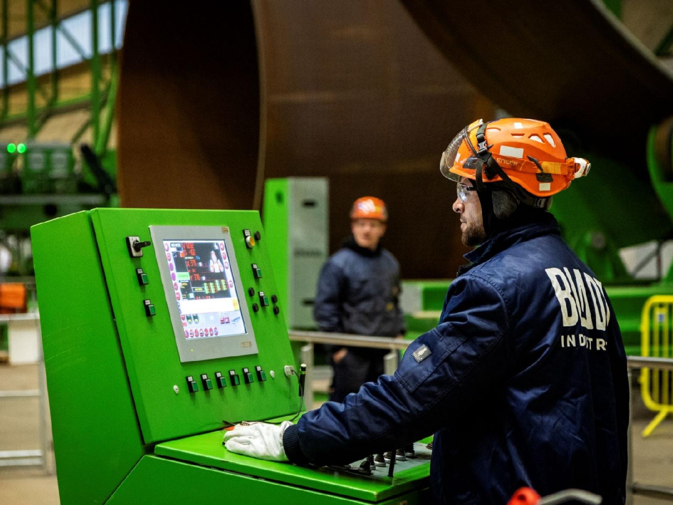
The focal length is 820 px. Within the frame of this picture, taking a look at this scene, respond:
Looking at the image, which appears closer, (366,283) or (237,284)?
(237,284)

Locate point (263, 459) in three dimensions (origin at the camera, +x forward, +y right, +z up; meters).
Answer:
(2.12, -0.19, -0.54)

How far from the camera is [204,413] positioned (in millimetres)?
2411

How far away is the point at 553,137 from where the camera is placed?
2093 millimetres

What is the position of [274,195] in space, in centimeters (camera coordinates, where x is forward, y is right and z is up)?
(767, -58, 53)

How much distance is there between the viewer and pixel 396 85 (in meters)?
8.56

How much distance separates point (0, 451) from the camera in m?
5.59

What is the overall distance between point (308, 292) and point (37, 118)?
82.8 feet

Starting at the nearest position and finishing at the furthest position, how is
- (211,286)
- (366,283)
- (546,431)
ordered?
(546,431) → (211,286) → (366,283)

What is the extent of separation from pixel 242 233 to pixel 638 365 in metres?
2.00

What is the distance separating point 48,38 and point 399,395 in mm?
31634

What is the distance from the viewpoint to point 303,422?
2009 mm

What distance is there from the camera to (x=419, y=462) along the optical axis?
7.24 ft

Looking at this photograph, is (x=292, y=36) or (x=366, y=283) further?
(x=292, y=36)

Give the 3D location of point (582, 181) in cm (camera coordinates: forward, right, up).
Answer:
(838, 251, 72)

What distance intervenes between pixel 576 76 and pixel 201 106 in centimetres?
413

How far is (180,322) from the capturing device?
241 centimetres

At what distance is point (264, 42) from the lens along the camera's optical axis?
28.1ft

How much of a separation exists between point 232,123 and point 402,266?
2564mm

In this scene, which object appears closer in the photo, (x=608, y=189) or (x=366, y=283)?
(x=366, y=283)

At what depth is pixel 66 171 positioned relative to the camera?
2394cm

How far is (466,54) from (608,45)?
140 cm

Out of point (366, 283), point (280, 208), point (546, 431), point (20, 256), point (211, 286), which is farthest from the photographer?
point (20, 256)
